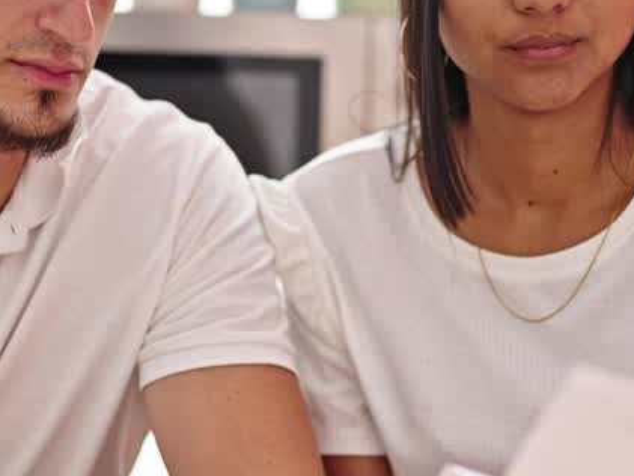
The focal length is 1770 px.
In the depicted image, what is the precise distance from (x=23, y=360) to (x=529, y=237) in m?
0.49

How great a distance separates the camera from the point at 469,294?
1.67 metres

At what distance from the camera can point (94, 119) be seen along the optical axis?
1.69 m

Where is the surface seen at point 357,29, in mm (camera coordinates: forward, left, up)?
(2775, -64, 327)

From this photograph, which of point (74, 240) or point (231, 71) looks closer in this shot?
point (74, 240)

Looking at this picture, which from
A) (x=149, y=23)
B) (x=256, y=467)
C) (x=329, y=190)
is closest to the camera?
(x=256, y=467)

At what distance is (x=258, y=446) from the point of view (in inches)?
58.7

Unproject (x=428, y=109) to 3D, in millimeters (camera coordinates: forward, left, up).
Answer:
(1712, -108, 125)

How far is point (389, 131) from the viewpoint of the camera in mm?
1803

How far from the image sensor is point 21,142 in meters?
1.55

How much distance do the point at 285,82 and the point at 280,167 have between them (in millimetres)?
136

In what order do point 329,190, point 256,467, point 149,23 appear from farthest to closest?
point 149,23, point 329,190, point 256,467

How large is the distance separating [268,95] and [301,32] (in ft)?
0.36

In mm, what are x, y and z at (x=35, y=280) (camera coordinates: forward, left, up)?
(1596, 254, -39)

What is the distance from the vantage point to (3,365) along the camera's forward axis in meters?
1.56

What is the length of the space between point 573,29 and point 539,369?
12.3 inches

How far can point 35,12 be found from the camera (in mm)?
1516

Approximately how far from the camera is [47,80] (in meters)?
1.53

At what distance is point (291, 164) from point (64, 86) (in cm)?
126

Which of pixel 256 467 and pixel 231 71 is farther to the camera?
pixel 231 71

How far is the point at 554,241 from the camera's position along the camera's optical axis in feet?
5.54

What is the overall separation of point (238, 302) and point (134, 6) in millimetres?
1264
